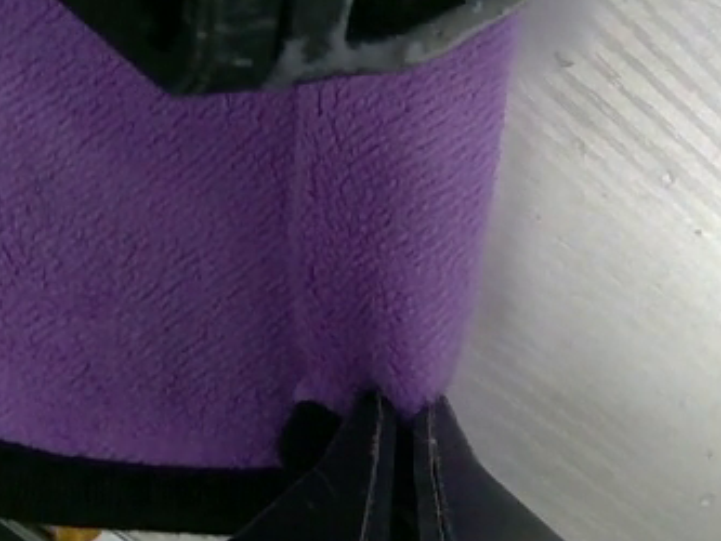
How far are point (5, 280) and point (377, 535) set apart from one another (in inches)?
3.73

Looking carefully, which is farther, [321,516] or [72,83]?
[72,83]

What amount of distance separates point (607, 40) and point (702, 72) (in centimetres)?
1.7

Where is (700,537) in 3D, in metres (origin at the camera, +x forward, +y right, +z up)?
(0.153, 0.064, -0.050)

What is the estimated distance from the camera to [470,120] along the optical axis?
0.440 feet

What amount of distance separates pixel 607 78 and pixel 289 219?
0.06 m

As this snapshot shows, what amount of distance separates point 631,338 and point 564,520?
0.120ft

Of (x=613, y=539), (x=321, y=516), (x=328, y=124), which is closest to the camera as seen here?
(x=321, y=516)

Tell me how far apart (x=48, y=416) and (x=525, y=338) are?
0.285 ft

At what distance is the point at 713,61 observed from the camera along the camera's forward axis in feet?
0.47

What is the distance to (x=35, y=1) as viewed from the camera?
0.15m

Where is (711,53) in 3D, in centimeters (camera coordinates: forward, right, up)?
(14.5, 6.0, 3.7)

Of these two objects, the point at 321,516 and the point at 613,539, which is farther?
the point at 613,539

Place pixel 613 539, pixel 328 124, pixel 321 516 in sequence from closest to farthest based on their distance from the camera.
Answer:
1. pixel 321 516
2. pixel 328 124
3. pixel 613 539

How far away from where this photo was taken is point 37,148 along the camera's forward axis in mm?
150

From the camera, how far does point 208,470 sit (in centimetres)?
15.5

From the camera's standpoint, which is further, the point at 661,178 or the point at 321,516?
the point at 661,178

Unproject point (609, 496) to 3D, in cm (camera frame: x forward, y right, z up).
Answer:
(15.5, 4.7, -4.2)

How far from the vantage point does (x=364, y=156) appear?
0.13 meters

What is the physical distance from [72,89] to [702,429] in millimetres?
126

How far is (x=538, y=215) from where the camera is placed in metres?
0.15

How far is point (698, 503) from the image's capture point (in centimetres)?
15.2

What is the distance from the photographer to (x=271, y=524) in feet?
0.29
